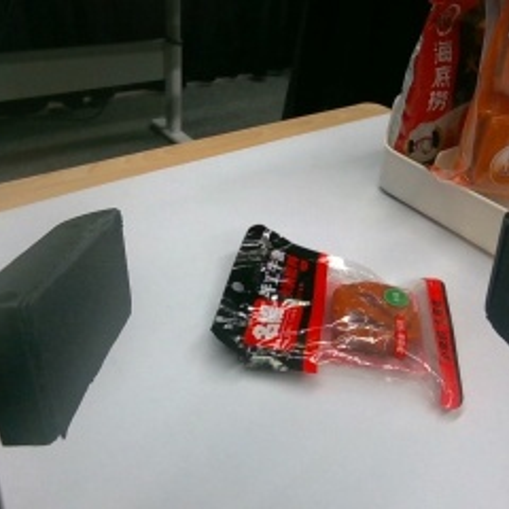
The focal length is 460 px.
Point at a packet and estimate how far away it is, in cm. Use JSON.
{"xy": [308, 312], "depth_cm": 30.1}
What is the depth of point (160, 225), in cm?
37.8
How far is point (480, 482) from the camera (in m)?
0.239
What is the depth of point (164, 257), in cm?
34.7
